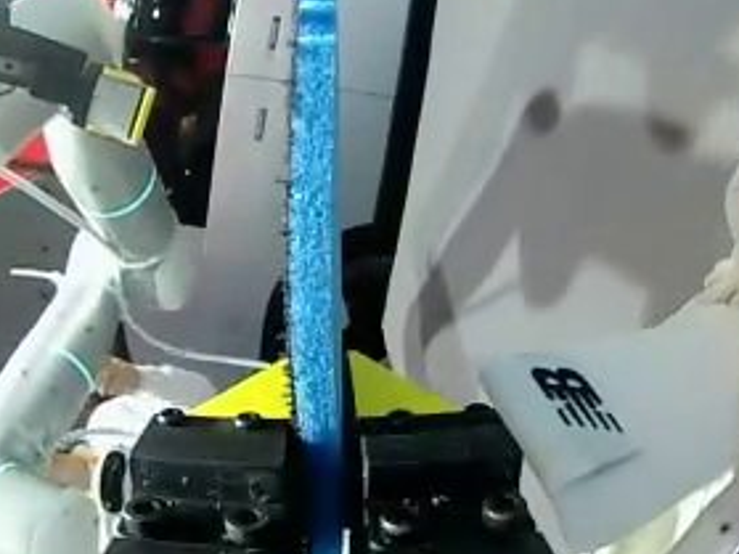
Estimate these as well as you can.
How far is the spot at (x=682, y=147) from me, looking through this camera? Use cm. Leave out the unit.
29.0
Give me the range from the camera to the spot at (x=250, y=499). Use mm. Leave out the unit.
77
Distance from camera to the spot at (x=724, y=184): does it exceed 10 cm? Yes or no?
Yes.
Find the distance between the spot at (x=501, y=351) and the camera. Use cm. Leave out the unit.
53.4
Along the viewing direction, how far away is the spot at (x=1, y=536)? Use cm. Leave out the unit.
38.3
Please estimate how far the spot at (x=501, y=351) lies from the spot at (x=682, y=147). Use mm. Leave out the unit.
288
